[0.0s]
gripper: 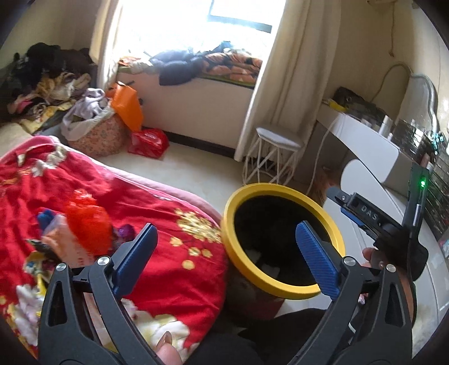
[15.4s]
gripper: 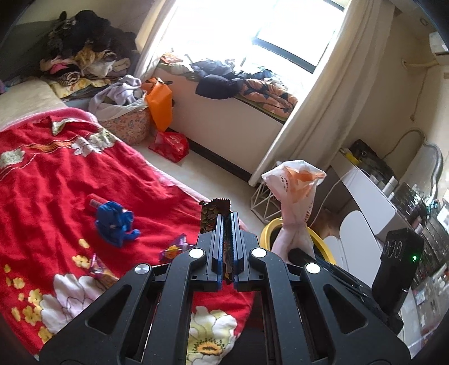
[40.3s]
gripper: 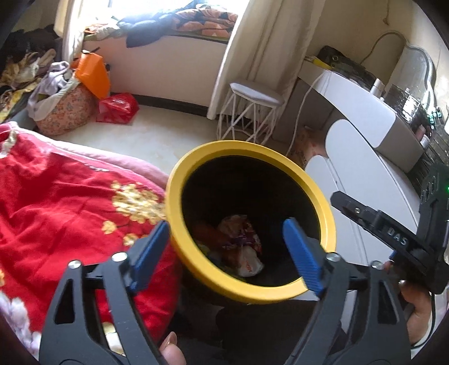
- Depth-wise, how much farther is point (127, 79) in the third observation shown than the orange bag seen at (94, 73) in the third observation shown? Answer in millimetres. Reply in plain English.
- The distance from the camera to point (127, 79) in the third observation shown exceeds that to the orange bag seen at (94, 73) in the third observation shown by 307 millimetres.
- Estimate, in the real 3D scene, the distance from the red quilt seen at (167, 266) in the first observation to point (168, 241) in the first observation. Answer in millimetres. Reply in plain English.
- Between the red quilt seen at (167, 266) in the first observation and point (168, 241) in the first observation, the distance is 48 millimetres.
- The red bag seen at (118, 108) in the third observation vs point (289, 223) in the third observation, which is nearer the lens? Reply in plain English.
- Of the red bag seen at (118, 108) in the third observation and point (289, 223) in the third observation, the camera is closer to point (289, 223) in the third observation.
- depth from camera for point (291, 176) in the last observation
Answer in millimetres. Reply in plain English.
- Measured from the camera, point (291, 176) in the last observation is 325 millimetres away.
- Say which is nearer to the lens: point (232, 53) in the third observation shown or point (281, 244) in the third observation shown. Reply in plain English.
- Point (232, 53) in the third observation shown and point (281, 244) in the third observation shown differ in depth, and the closer of them is point (281, 244) in the third observation shown.
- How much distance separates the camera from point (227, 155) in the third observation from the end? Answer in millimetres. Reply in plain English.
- Along the camera's viewing axis, point (227, 155) in the third observation from the end is 1588 millimetres out.
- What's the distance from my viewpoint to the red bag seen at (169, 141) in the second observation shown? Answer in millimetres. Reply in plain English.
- In camera coordinates, the red bag seen at (169, 141) in the second observation shown has a depth of 1412 millimetres.
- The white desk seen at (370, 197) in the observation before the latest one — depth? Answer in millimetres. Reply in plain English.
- The depth at the white desk seen at (370, 197) in the observation before the latest one is 618 millimetres.
